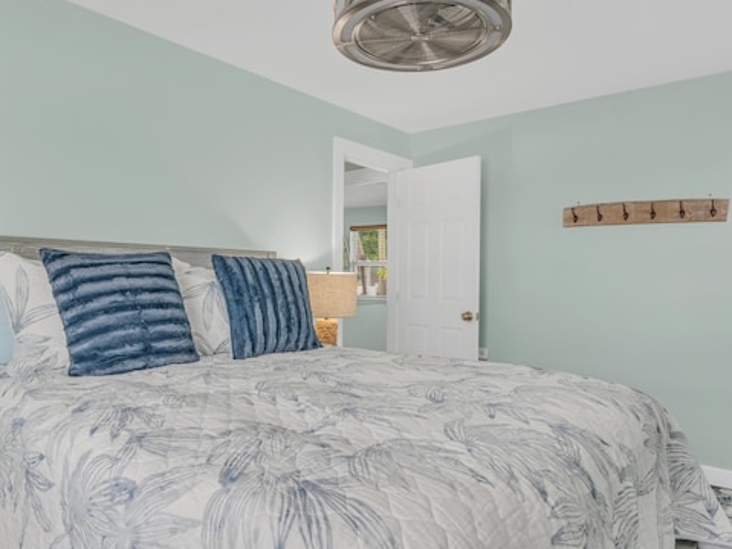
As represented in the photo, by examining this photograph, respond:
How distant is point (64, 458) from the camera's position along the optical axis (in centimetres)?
108

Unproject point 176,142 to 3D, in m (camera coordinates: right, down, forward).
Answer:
(-0.96, -0.67, 2.59)

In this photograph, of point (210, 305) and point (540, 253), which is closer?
point (210, 305)

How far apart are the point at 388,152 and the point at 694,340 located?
2406mm

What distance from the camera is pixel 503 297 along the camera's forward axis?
3.79m

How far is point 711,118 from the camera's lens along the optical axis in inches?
120

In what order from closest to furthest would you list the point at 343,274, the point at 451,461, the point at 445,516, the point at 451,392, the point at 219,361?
the point at 445,516 → the point at 451,461 → the point at 451,392 → the point at 219,361 → the point at 343,274

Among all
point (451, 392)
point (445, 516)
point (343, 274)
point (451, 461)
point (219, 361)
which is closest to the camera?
point (445, 516)

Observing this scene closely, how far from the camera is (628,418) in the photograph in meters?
1.37

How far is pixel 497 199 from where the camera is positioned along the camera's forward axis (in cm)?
384

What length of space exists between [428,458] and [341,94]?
2.85m

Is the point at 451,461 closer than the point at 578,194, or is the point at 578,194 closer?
the point at 451,461

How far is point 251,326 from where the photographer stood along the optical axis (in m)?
2.12

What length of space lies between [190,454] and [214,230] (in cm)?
200

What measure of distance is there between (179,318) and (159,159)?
102 cm

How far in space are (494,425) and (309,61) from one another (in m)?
2.36

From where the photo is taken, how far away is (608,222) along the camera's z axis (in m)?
3.35

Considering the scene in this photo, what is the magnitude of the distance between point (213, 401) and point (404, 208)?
2.95 metres

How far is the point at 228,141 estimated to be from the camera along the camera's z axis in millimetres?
2853

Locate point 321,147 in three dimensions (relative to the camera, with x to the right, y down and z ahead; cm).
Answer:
(-30, -85, 345)

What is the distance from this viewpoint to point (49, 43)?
2121 mm

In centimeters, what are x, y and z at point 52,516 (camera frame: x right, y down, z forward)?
(-67, 52, 108)

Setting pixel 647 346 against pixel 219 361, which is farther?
pixel 647 346
